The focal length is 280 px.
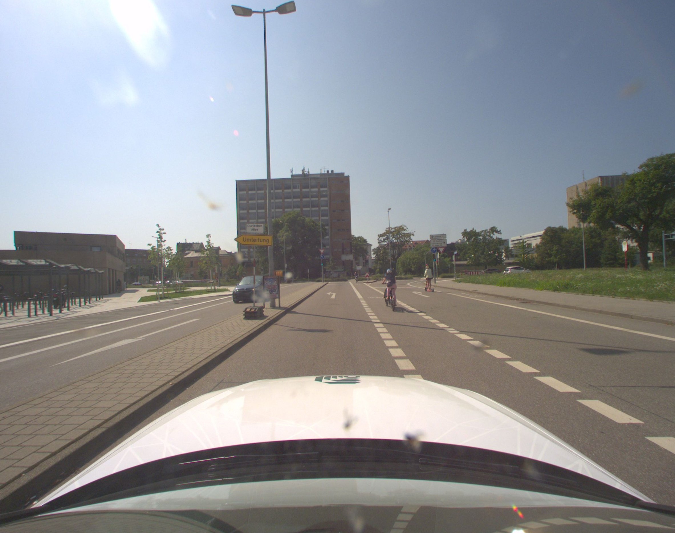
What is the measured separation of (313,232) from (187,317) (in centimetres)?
6856

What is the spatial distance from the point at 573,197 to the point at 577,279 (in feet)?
56.1

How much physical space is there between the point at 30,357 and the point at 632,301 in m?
18.2

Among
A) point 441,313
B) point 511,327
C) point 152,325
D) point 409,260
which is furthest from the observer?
point 409,260

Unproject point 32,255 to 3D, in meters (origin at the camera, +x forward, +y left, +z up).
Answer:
(25.68, 28.77, 1.00)

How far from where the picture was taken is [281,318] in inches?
361

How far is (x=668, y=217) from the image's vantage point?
63111 millimetres

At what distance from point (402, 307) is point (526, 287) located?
11.8m

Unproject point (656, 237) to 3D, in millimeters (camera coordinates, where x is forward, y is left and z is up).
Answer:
(63852, -72385, 6491)

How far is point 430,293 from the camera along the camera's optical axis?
61.0 ft

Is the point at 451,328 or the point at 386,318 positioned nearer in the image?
the point at 451,328

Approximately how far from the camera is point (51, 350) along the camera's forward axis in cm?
600

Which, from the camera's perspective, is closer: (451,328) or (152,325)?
(451,328)

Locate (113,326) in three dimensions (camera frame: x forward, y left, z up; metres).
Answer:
(9.04, 7.42, -1.97)

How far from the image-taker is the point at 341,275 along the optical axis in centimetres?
7525

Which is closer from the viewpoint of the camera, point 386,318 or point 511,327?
point 511,327

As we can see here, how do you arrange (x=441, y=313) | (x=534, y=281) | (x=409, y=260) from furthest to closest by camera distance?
(x=409, y=260)
(x=534, y=281)
(x=441, y=313)

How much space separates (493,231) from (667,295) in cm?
6370

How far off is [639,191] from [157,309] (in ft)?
130

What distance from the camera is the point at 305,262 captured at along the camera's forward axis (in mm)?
76119

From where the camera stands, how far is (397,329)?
7.24 m

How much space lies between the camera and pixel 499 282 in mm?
20975

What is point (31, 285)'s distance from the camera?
83.8ft
